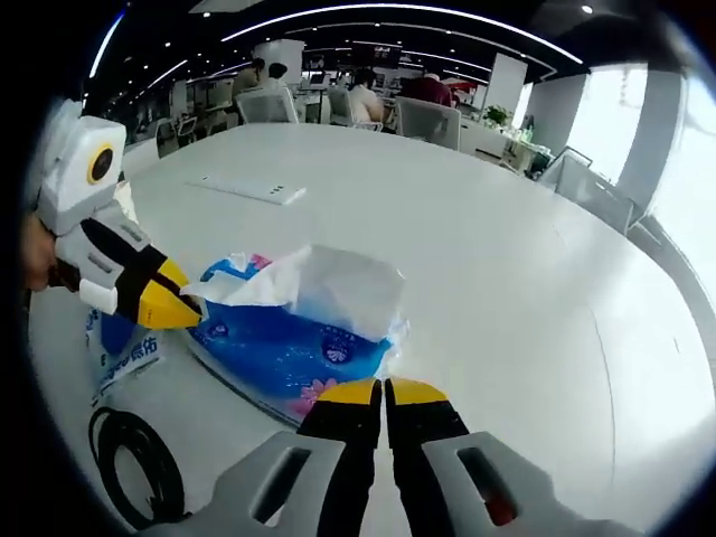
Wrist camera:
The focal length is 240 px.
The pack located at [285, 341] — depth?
5.1 in from the camera.
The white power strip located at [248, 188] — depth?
13.6 in from the camera.
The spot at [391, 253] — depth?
10.4 in from the camera.
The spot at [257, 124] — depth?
32.2 in from the camera.
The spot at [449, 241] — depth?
11.8 in from the camera.
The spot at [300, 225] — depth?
11.1 in from the camera.
